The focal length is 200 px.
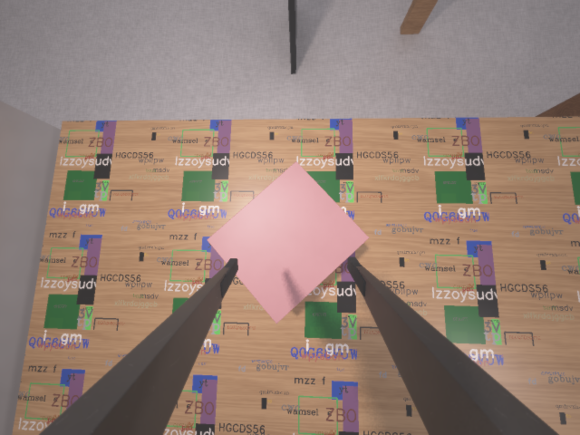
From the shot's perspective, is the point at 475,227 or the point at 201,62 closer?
the point at 475,227

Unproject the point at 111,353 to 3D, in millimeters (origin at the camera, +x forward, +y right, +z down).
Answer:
(340, -296, 227)

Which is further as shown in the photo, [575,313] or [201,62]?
[201,62]

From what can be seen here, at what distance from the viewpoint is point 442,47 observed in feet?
4.321

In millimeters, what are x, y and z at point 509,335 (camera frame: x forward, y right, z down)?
(319, 343, 185)

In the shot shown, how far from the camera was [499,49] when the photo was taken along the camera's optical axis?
51.17 inches

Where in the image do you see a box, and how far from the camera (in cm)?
[287, 241], 25.7 cm

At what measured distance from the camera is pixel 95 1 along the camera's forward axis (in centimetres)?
147.0

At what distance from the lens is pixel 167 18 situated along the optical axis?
56.21 inches

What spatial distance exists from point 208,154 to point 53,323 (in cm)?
39.3

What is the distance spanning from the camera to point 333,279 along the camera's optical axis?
0.340 meters

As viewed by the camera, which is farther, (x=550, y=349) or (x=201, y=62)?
(x=201, y=62)

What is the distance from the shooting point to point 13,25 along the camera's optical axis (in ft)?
4.833

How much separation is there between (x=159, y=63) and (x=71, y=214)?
1529mm

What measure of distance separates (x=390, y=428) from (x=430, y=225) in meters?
0.320

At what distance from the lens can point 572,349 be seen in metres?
0.314

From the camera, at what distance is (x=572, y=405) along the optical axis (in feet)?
0.999

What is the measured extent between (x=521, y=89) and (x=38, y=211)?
2255mm
